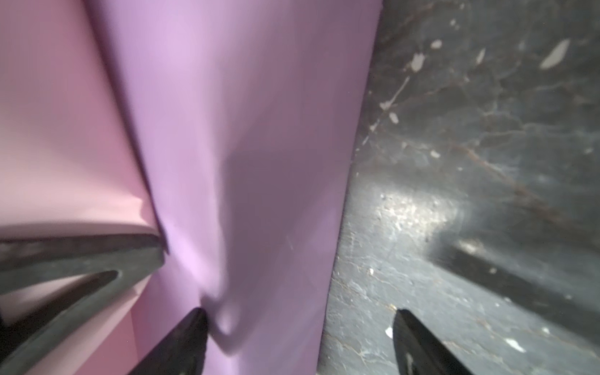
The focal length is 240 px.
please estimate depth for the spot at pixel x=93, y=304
Somewhere near 9.3 cm.
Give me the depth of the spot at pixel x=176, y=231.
Its depth is about 8.7 cm.
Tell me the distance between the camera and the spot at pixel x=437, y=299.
11.4 cm from the camera.
